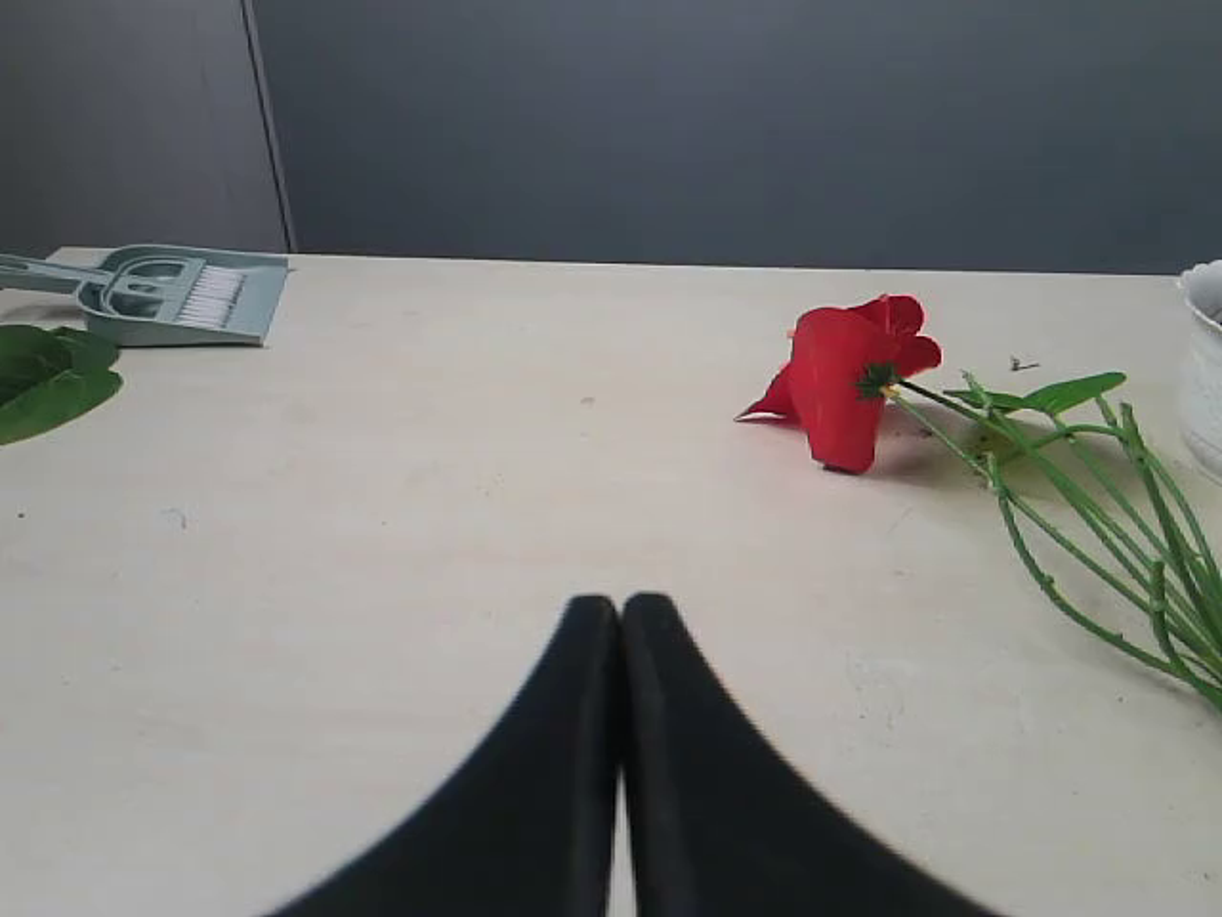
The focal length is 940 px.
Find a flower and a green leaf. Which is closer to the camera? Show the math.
Flower: pixel (850, 375), depth ~ 43.3 cm
Green leaf: pixel (48, 375), depth ~ 50.8 cm
Comparison: 43.3 < 50.8
Closer: flower
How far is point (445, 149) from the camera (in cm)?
88.3
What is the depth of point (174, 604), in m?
0.372
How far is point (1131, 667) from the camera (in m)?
0.353
